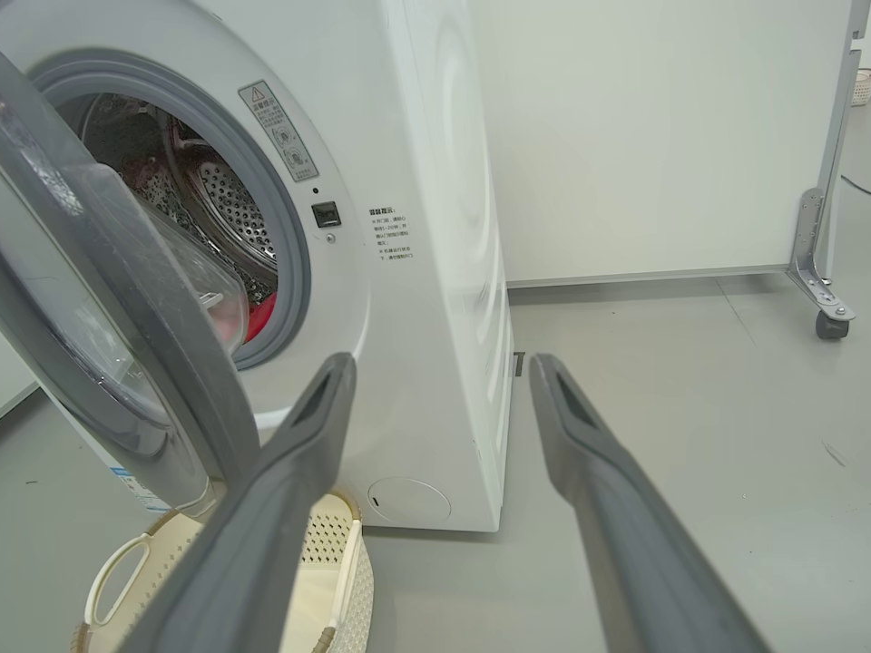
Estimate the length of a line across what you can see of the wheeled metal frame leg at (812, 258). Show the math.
Physical size ≈ 25.8 cm
Edges: (800, 209), (832, 338)
Size in the image = √((832 − 800)² + (338 − 209)²) = 133 px
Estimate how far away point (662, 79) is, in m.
0.75
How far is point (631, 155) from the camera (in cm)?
83.6
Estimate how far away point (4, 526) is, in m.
0.85
